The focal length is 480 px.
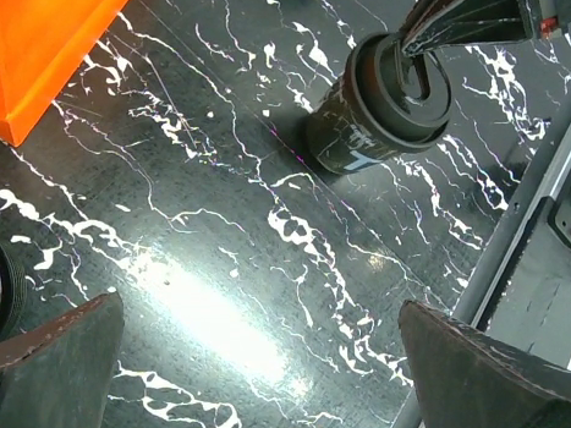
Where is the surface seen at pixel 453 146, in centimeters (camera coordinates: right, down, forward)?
(17.0, -6.8, 49.5)

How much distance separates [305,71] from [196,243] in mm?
184

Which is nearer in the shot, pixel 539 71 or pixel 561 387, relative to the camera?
pixel 561 387

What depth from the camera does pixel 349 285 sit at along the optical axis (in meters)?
0.411

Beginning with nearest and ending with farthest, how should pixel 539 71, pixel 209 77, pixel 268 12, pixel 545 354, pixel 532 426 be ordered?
pixel 532 426 < pixel 209 77 < pixel 268 12 < pixel 545 354 < pixel 539 71

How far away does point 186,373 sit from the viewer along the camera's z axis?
33.7 cm

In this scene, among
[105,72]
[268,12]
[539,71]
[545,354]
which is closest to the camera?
[105,72]

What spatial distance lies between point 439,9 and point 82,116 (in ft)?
0.804

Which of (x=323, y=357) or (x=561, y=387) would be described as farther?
(x=323, y=357)

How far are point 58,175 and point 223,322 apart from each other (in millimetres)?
157

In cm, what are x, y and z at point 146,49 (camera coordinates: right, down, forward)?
(-10.6, -12.5, 36.7)

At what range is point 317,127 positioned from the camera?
384mm

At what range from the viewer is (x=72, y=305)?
12.28 inches

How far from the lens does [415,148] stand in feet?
1.092

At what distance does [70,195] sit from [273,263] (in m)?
0.159

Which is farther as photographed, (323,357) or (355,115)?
(323,357)

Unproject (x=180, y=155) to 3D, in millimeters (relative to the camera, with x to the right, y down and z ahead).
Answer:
(-80, -44, 364)

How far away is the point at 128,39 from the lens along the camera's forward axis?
0.363m

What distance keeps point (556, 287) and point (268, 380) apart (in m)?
0.354

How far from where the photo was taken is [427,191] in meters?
0.469

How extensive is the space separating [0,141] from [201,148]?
137 millimetres

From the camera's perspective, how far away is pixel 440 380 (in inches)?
4.58

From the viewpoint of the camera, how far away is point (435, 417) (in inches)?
4.66
